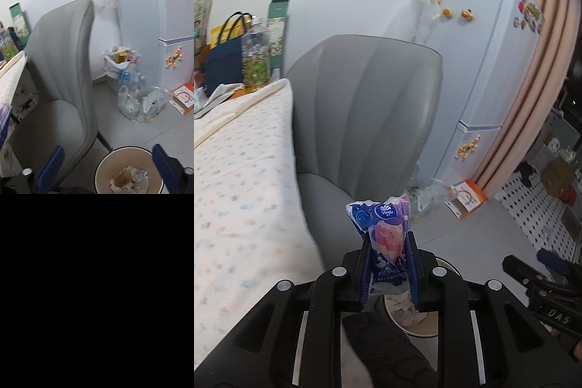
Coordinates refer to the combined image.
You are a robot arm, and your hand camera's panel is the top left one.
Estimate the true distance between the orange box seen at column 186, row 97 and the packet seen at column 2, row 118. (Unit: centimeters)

114.3 centimeters

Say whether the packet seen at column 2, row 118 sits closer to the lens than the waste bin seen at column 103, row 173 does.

yes

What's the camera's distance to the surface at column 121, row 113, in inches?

41.4 inches

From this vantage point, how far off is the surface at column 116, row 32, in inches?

42.8 inches

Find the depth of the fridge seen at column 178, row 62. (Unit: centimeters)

76.9 centimeters

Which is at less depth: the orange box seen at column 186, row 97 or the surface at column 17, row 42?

the surface at column 17, row 42

